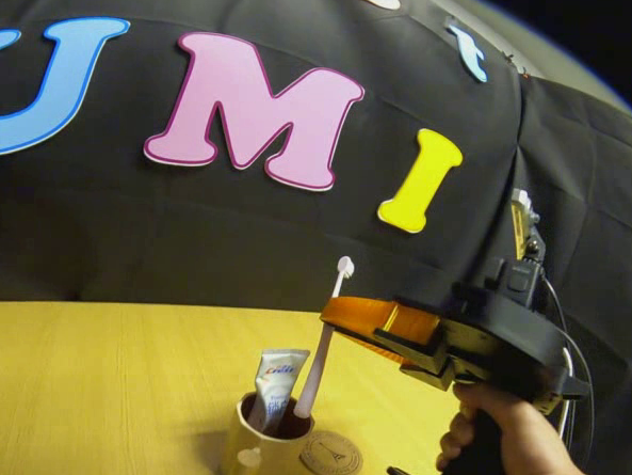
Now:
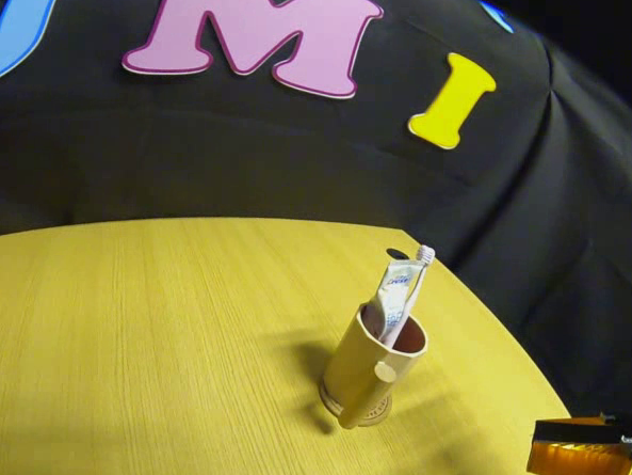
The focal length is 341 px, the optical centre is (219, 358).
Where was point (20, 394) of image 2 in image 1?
[32, 441]
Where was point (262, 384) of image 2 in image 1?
hidden
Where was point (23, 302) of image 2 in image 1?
[36, 364]
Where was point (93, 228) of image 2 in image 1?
[98, 306]
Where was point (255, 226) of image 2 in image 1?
[241, 314]
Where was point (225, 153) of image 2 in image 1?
[220, 247]
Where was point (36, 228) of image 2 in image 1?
[47, 300]
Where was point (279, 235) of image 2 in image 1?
[263, 323]
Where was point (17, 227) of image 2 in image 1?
[30, 296]
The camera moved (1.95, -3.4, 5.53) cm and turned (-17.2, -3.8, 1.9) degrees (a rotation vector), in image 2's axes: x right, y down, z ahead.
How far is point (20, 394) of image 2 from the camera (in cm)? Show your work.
Same point in image 1: (32, 441)
Lens distortion: too large to triangulate
Estimated depth ≈ 30.5 cm
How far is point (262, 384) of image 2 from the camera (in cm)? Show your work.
Same point in image 1: hidden, so can't triangulate
Estimated depth ≈ 35.4 cm
